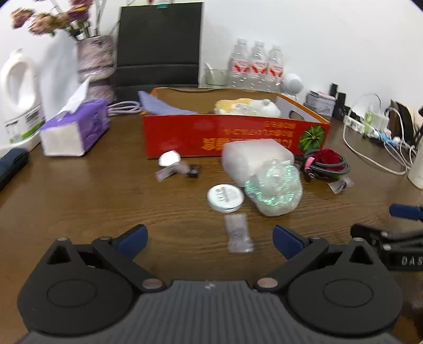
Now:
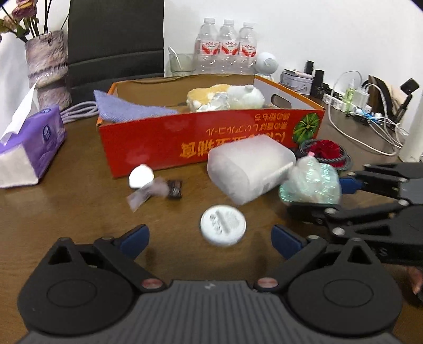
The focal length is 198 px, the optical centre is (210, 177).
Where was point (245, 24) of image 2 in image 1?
[274, 46]
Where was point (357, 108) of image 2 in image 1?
[375, 131]
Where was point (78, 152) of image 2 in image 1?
[119, 138]
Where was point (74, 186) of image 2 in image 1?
[114, 161]
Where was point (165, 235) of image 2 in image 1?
[180, 199]
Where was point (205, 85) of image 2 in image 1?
[232, 98]
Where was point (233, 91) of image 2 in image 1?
[254, 104]
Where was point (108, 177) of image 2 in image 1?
[143, 158]
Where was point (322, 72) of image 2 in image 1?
[344, 95]
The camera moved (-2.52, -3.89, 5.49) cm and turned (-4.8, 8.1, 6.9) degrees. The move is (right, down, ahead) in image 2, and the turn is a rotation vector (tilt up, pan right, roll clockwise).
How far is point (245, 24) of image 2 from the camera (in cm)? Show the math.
In image 1: (274, 46)
Lens distortion: too large to triangulate
Depth by eye ≈ 47.9 cm
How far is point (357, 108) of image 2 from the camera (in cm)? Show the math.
In image 1: (375, 131)
Lens distortion: too large to triangulate
Depth by eye ≈ 54.5 cm
